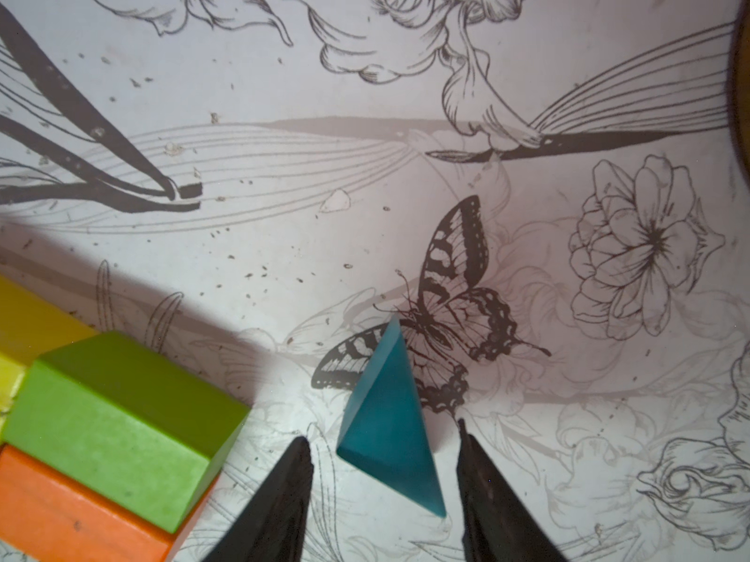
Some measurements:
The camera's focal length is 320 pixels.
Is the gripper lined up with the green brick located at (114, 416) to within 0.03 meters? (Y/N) N
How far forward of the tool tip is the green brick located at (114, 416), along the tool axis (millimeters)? 5 millimeters
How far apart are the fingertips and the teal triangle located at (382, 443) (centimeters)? 0.4 centimeters
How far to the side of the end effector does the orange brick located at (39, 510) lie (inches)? 4.3 inches left
